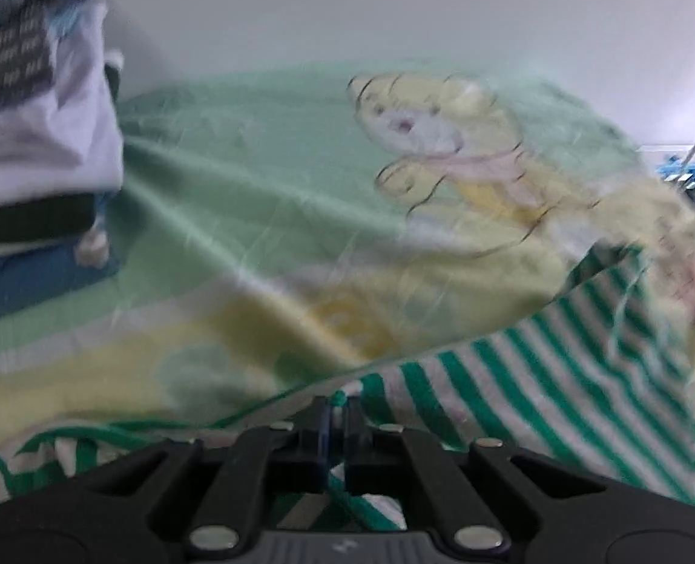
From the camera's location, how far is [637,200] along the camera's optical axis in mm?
340

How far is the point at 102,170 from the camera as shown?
7.13 inches

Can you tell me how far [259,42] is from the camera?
35.0 centimetres

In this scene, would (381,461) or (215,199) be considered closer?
(381,461)

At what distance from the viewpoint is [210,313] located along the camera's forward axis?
22.3 centimetres

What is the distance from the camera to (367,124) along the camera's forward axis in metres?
0.345

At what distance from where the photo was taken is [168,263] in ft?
0.783

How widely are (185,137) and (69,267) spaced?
0.478 feet

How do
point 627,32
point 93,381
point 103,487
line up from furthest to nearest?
1. point 627,32
2. point 93,381
3. point 103,487

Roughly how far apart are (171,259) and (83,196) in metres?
0.068

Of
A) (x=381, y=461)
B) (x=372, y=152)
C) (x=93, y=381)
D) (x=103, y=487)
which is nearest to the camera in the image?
(x=103, y=487)

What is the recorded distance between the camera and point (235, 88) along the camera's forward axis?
353mm

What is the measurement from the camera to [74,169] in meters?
0.171

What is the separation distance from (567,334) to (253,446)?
0.541 ft

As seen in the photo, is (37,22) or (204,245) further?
(204,245)

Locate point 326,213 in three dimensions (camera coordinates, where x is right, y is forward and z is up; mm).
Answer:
(-13, 278, 42)

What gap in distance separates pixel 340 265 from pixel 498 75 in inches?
12.87

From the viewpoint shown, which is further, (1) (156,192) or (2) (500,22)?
(2) (500,22)

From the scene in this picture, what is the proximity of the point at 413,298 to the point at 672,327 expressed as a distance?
19.2 centimetres

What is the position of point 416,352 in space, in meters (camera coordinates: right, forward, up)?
(0.035, 0.225, -0.035)

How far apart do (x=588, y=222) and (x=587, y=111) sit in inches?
8.17

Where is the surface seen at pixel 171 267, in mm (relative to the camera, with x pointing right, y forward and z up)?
(-97, 237, 8)

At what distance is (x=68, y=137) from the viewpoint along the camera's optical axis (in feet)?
0.535
